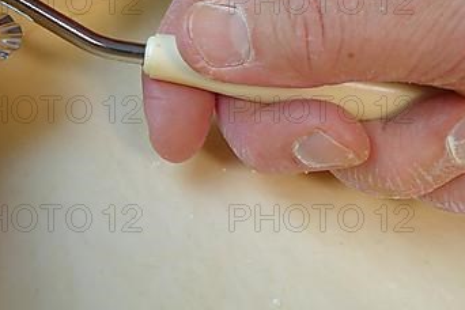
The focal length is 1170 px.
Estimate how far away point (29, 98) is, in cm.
30.7
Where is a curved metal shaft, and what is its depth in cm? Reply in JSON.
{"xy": [38, 18], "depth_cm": 28.7}
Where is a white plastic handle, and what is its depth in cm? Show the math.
Position in the image: (335, 94)
Edges: (144, 64), (430, 91)
Size in pixels = sqrt((430 - 144)^2 + (91 - 64)^2) = 287 px
Physical size ≈ 6.6 cm
Distance = focal length * physical size / size in pixels = 1170 * 6.6 / 287 = 26.9 cm
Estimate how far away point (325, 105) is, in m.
0.274
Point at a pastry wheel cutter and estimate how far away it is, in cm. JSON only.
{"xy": [155, 56], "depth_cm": 26.7}
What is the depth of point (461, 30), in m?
0.245
